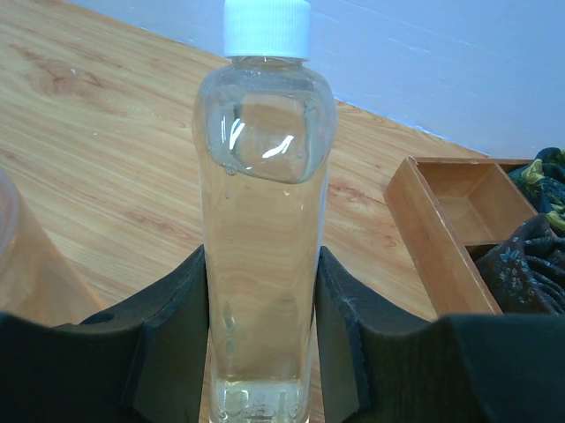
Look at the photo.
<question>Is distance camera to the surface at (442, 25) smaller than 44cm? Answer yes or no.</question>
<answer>Yes</answer>
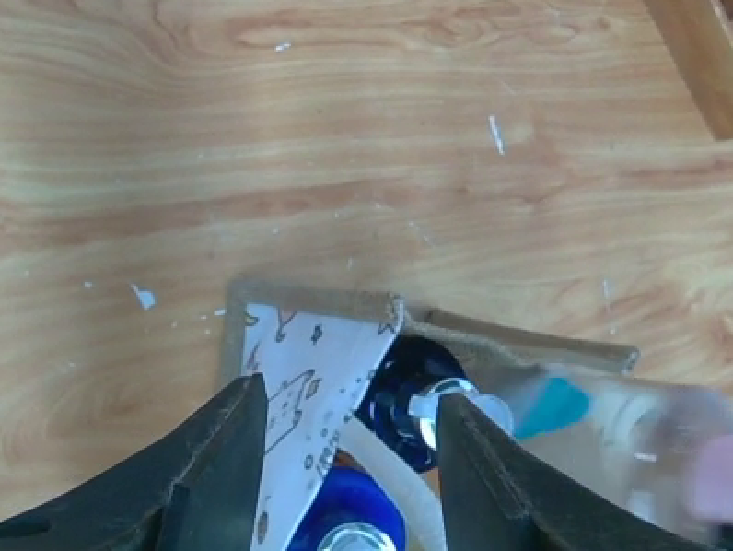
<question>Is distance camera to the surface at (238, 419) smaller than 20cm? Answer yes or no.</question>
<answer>Yes</answer>
